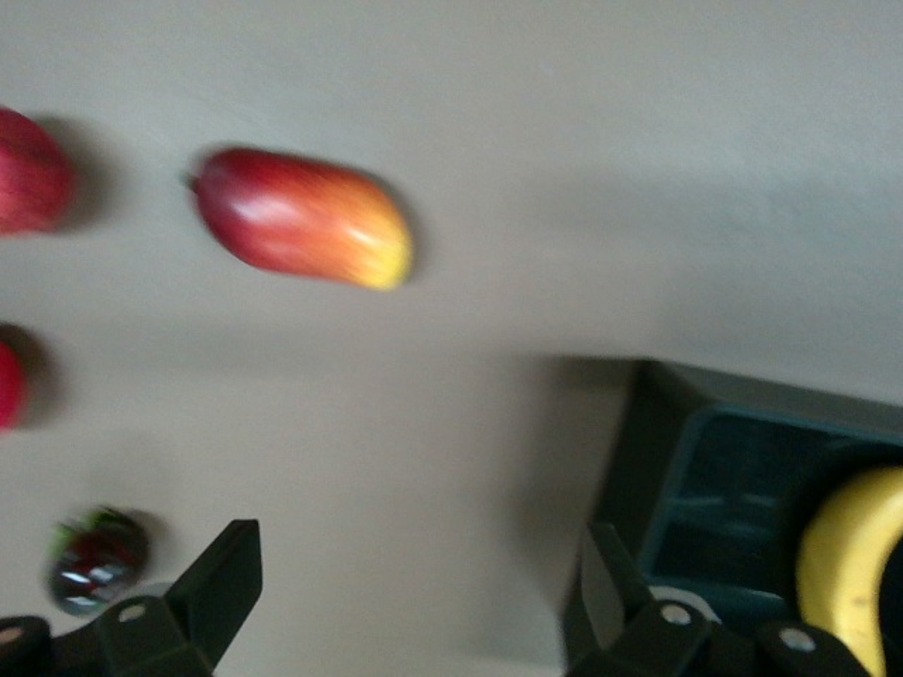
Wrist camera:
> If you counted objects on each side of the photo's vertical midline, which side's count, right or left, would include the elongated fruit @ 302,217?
left
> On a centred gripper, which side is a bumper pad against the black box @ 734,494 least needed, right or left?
left
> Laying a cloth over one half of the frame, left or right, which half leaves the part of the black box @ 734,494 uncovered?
left
